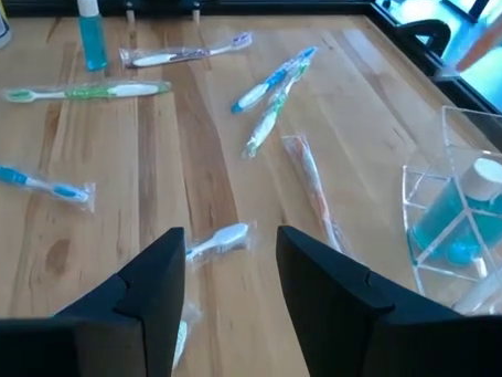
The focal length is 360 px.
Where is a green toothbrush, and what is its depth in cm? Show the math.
Position in the image: (125, 88)
Endpoints: (5, 95), (170, 86)
Size in pixels = √((170 - 5)² + (95 - 86)²) = 165 px
Physical size ≈ 19.5 cm
Distance = focal length · physical size / size in pixels = 360 · 19.5 / 165 = 42.5 cm
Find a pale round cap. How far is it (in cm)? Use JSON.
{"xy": [88, 8], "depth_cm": 41.6}
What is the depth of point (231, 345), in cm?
24.5
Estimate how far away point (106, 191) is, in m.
0.332
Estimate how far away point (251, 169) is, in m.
0.359
